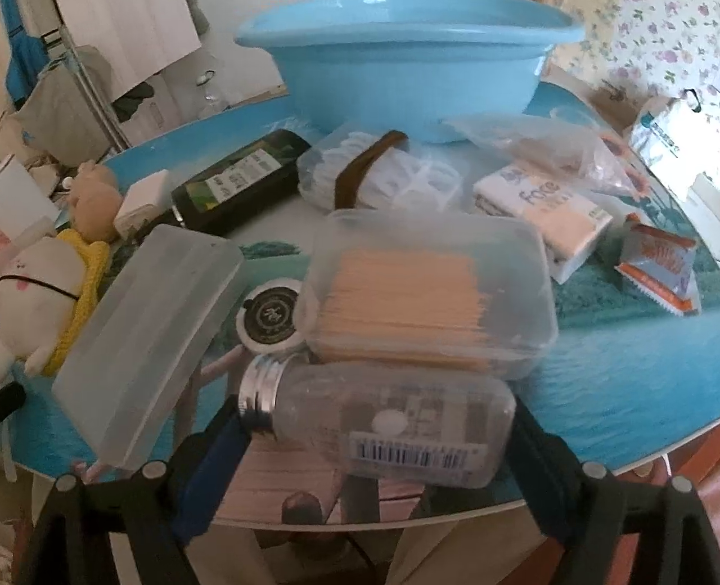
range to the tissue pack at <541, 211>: 14.4 cm
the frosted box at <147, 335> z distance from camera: 12.4 cm
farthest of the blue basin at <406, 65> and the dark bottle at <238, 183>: the dark bottle
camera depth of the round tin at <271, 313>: 14.8 cm
